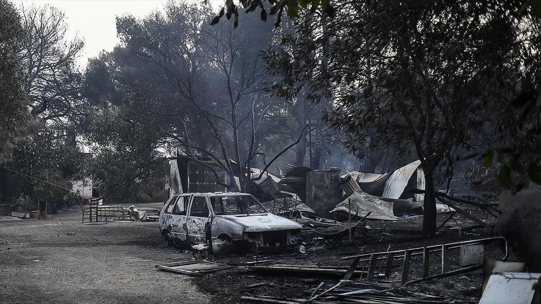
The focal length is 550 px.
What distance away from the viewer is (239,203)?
522 inches

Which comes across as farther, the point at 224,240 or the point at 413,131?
the point at 224,240

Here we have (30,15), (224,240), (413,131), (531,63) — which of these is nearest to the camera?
(531,63)

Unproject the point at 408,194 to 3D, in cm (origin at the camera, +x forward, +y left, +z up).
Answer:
(3083, -773, -240)

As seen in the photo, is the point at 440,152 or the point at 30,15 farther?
the point at 30,15

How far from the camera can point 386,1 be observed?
26.7 ft

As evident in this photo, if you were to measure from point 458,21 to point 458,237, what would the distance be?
7.95 meters

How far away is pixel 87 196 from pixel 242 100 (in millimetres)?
14591

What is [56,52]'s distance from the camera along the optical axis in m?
43.2

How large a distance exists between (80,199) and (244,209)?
25.8 m

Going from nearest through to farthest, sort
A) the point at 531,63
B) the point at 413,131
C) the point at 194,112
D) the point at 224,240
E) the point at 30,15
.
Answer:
the point at 531,63, the point at 413,131, the point at 224,240, the point at 194,112, the point at 30,15

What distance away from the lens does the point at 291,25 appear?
37000 mm

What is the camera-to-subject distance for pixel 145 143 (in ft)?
87.0

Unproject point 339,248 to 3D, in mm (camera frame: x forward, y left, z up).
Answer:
(13289, -1673, -2333)

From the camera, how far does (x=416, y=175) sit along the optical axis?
101 feet

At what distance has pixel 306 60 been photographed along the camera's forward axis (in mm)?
10219

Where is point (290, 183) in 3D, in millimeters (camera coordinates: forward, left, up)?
(30656, -1119, -1760)

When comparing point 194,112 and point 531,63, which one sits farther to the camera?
point 194,112

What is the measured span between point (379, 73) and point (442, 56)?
1066mm

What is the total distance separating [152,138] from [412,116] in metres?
15.1

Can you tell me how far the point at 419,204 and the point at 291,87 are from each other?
18739 mm

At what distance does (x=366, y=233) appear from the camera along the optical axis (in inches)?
576

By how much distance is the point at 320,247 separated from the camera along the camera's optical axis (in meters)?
13.4
